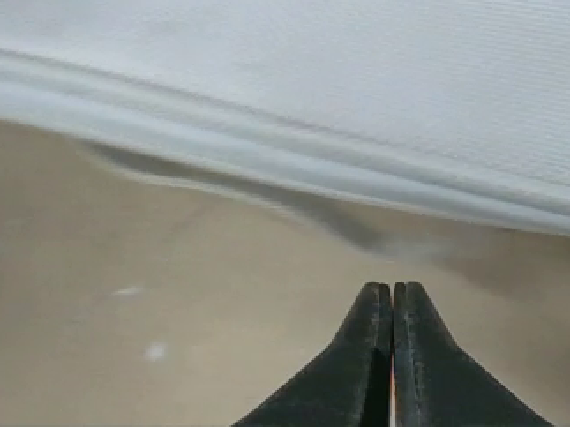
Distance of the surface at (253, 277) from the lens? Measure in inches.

Approximately 9.4 inches.

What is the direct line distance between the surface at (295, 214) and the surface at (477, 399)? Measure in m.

roughly 0.151 meters

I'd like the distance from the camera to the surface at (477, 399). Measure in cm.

The depth is 8.5 centimeters.

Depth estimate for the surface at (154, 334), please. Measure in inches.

Roughly 9.8 inches.

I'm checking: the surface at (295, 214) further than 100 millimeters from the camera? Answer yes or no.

Yes

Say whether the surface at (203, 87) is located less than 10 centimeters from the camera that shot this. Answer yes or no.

No

